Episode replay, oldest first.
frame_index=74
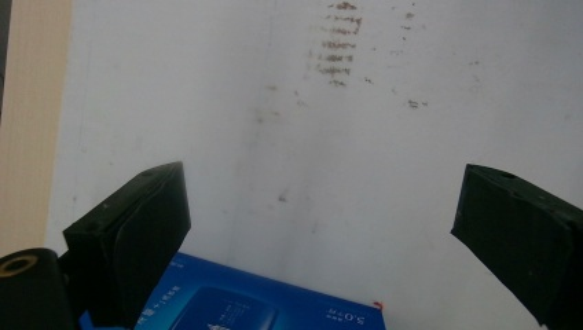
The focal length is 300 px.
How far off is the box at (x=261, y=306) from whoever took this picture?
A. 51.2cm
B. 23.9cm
B.
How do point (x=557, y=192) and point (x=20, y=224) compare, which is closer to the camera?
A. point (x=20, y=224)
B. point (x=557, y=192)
B.
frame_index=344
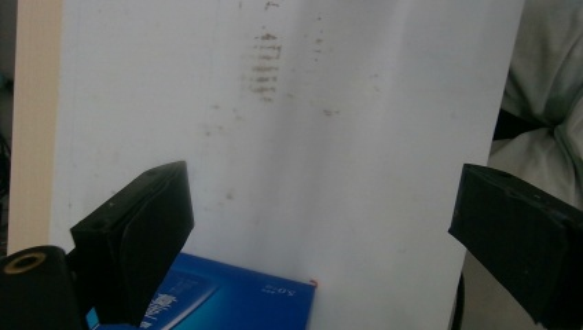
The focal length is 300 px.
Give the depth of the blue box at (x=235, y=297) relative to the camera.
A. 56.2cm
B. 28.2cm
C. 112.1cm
B.
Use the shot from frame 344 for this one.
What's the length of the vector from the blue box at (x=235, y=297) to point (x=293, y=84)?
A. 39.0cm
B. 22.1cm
B.
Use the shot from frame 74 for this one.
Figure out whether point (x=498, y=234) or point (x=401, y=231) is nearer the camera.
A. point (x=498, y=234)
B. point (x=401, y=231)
A.
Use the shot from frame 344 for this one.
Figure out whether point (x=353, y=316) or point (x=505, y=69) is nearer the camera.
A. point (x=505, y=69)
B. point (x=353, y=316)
A.
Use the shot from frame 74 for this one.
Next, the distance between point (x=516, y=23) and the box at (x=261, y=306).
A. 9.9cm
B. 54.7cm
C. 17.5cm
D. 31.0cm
D.
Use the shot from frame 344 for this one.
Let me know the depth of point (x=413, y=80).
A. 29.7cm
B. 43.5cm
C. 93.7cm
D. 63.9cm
A.
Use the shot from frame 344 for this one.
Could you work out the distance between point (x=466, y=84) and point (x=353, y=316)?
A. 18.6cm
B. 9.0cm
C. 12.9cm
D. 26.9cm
D.
